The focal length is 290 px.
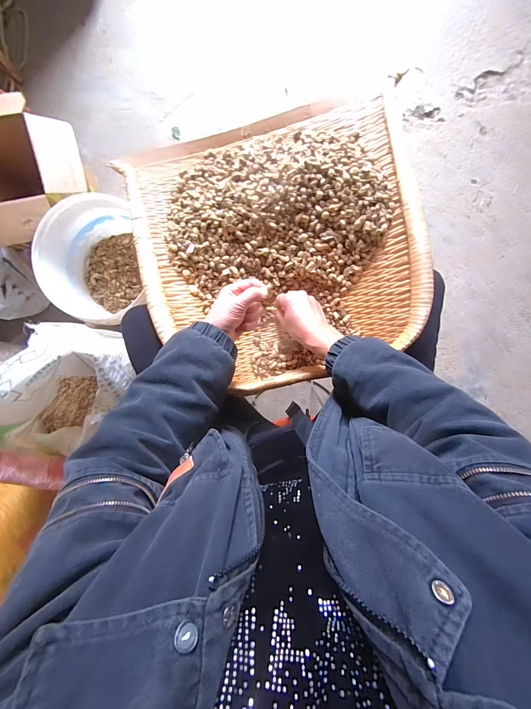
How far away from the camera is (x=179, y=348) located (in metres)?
0.383

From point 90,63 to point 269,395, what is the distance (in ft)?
4.367

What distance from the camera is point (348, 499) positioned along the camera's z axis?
0.236m

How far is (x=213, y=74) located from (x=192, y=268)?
949 millimetres

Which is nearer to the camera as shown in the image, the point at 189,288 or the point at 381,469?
the point at 381,469

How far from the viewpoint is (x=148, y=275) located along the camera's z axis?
0.510 meters

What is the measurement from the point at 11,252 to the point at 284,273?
98.9cm

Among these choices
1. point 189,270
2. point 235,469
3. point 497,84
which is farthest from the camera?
point 497,84

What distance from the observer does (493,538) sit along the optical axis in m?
0.181

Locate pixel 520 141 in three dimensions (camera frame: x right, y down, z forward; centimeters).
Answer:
(82.4, -68.8, 92.6)

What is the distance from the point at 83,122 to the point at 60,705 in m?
1.423

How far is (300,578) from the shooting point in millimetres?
209

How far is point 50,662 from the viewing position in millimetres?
143

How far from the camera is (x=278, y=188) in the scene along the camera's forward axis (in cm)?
51.4

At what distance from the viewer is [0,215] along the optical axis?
2.333 feet

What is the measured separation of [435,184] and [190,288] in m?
0.918

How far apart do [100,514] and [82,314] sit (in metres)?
0.657

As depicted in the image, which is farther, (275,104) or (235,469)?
(275,104)

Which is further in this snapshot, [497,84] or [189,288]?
[497,84]

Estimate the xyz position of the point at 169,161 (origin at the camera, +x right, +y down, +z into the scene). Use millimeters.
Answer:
(-195, -393, 582)

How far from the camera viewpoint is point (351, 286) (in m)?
0.549

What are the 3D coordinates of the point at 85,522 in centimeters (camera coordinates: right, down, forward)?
(-14.9, 13.8, 23.6)

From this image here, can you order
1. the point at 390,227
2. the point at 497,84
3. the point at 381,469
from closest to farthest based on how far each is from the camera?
1. the point at 381,469
2. the point at 390,227
3. the point at 497,84
